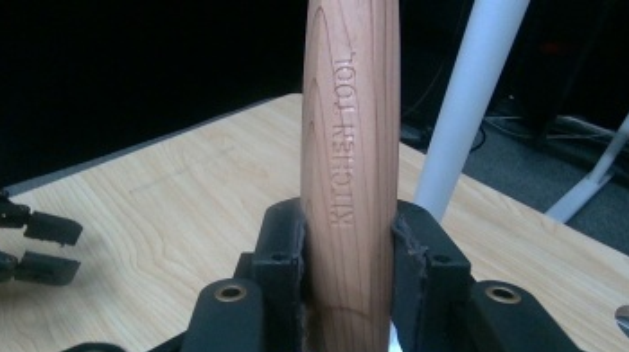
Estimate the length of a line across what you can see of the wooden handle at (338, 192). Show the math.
Actual size: about 2.3 cm
Opposite edges: (302, 192), (396, 192)
Size in pixels = 396 - 302 = 94 px
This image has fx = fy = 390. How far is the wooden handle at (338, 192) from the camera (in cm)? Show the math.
Distance = focal length * actual size / size in pixels = 390 * 2.3 / 94 = 9.5 cm
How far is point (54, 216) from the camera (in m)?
0.343
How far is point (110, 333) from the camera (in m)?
0.323
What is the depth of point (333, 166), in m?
0.091
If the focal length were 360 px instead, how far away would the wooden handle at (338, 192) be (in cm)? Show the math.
Distance = focal length * actual size / size in pixels = 360 * 2.3 / 94 = 8.8 cm
